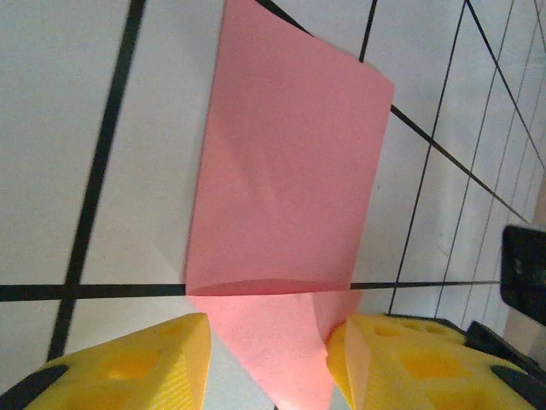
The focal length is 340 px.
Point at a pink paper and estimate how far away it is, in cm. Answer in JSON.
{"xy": [299, 111], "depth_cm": 13.4}
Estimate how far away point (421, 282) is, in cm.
26.1
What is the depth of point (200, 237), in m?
0.112
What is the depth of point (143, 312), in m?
0.103
